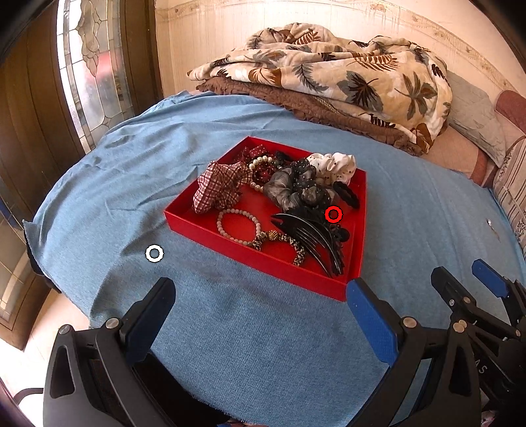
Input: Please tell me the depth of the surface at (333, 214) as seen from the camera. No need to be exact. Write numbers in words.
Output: Twenty-nine centimetres.
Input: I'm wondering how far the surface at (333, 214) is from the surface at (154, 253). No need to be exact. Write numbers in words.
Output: Twenty-five centimetres.
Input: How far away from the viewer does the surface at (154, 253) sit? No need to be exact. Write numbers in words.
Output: Twenty-two centimetres.
